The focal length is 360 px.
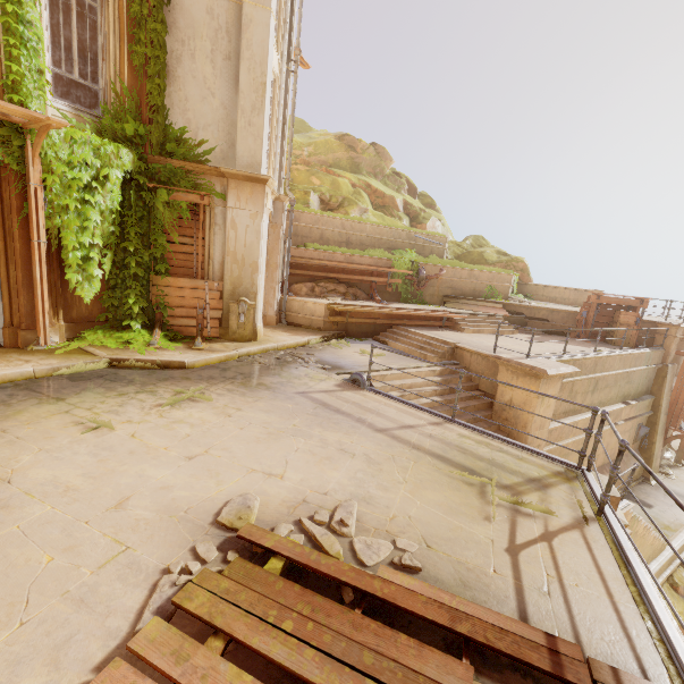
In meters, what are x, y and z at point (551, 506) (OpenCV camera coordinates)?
(2.60, 2.04, 4.55)

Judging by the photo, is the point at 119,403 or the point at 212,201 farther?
the point at 212,201

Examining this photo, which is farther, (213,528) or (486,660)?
(213,528)

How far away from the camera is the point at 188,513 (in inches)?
144

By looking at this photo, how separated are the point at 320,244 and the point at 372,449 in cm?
1262

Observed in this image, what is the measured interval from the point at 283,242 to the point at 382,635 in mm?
11977

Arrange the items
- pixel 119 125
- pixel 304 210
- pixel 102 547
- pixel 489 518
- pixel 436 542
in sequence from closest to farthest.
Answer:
1. pixel 102 547
2. pixel 436 542
3. pixel 489 518
4. pixel 119 125
5. pixel 304 210

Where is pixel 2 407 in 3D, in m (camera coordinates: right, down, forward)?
(-5.08, 0.98, 5.31)

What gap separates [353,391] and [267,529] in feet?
14.6

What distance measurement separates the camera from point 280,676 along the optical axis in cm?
232

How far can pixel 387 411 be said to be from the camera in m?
6.98

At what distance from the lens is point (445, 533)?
383 centimetres

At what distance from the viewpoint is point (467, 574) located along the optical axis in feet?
10.9

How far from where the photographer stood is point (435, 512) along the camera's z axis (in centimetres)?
416

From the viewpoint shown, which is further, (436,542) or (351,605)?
(436,542)

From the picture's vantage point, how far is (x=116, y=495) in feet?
12.4

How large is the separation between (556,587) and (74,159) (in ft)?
34.4

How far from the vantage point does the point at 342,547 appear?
3.46 meters

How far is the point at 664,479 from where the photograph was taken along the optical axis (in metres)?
16.9

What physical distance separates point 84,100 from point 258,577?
16.8 meters

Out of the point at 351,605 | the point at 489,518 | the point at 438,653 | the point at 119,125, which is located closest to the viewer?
the point at 438,653

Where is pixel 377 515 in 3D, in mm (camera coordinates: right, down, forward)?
(381, 1905, 3978)

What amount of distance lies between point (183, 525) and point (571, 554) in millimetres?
3933
